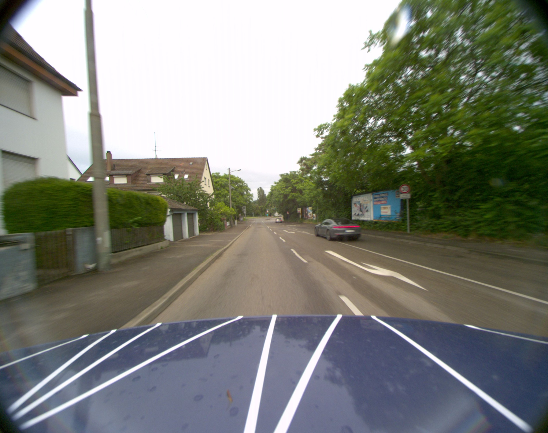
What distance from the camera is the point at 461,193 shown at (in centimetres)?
868

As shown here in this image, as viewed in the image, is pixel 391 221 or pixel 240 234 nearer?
pixel 391 221

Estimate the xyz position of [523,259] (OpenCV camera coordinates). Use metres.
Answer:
(7.86, 1.28, 6.09)

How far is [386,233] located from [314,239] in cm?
510

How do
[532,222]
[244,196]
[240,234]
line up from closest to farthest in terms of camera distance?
[532,222] < [240,234] < [244,196]

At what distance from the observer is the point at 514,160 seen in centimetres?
709

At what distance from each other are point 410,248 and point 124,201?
12388 millimetres

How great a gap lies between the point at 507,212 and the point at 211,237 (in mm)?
17689

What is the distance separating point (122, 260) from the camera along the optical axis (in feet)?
21.5

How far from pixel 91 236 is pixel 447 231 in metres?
14.5

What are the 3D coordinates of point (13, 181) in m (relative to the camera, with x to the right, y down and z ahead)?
(-9.00, -1.28, 6.62)

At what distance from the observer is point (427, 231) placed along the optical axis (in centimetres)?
1045

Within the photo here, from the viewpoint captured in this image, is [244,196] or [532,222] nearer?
[532,222]

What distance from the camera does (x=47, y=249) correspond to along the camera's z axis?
4.36 meters

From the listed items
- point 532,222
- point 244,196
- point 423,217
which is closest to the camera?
point 532,222

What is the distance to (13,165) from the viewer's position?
6638 mm

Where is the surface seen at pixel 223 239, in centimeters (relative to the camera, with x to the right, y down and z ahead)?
(-407, 164, 1534)

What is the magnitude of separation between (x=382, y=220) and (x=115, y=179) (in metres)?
34.0

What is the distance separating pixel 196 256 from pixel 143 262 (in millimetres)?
1794

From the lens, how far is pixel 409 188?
40.1 ft

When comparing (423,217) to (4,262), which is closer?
(4,262)

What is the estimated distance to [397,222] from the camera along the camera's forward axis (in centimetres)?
1372

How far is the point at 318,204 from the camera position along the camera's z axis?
102 feet
